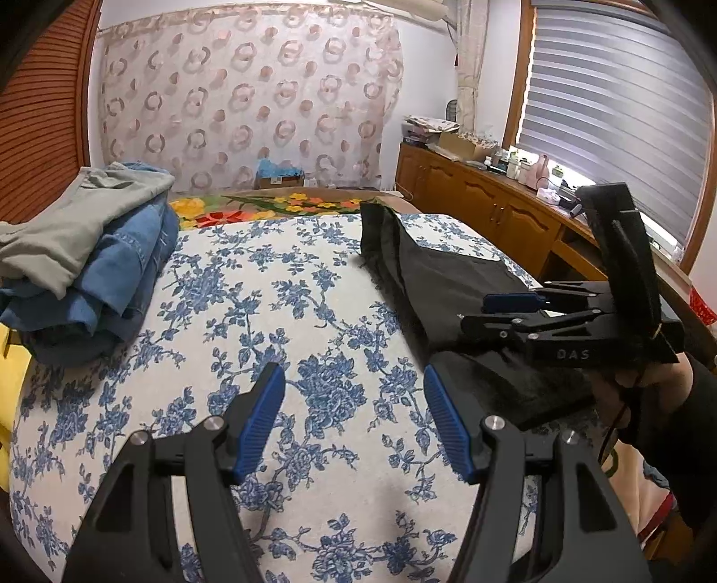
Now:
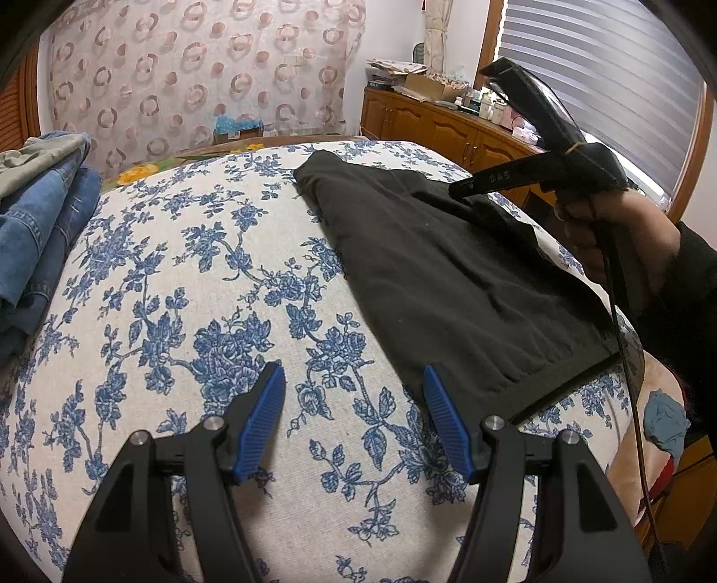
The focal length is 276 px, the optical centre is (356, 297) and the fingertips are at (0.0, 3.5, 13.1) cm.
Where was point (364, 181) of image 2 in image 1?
[414, 259]
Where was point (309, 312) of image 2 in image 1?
[380, 355]
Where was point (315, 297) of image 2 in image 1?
[383, 345]
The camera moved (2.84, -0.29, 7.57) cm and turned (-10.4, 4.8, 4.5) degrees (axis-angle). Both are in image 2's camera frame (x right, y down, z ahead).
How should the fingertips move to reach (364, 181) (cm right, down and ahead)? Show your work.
In image 1: (414, 259)
Lens distortion: small
With the camera's turn undone = (414, 259) rotated by (10.4, -4.8, -4.5) degrees = (387, 203)
Disparity in x = 387 − 364 = 23 px
Pixels from centre = 387 − 356 = 31 px
Depth = (focal length × move right − pixels from centre × move ahead) ÷ disparity = (276 × 2.84 − 31 × 7.57) ÷ 23 = (783.84 − 234.67) ÷ 23 = 549.17 ÷ 23 = 23.9 cm
Right of the camera ≈ 0.8 cm
Down from the camera ≈ -10.8 cm
From the fingertips = (right, down, depth) − fingertips = (0.8, -10.8, 23.9) − (0.0, 3.5, 13.1) = (0.8, -14.3, 10.8) cm
Is that point where the fingertips would close? no
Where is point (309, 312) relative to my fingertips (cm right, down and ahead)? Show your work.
In image 1: (380, 355)
Lens distortion: small
With the camera's turn undone = (380, 355) rotated by (10.4, -4.8, -4.5) degrees = (359, 303)
Disparity in x = 359 − 309 = 50 px
Pixels from centre = 359 − 356 = 3 px
Depth = (focal length × move right − pixels from centre × move ahead) ÷ disparity = (276 × 2.84 − 3 × 7.57) ÷ 50 = (783.84 − 22.71) ÷ 50 = 761.13 ÷ 50 = 15.2 cm
Right of the camera = (x − centre x) × depth ÷ focal length = (309 − 356) × 15.2 ÷ 276 = -2.6 cm
Down from the camera = (y − centre y) × depth ÷ focal length = (312 − 297) × 15.2 ÷ 276 = 0.8 cm
From the fingertips = (right, down, depth) − fingertips = (-2.6, 0.8, 15.2) − (0.0, 3.5, 13.1) = (-2.6, -2.7, 2.1) cm
Is that point where the fingertips would close? no
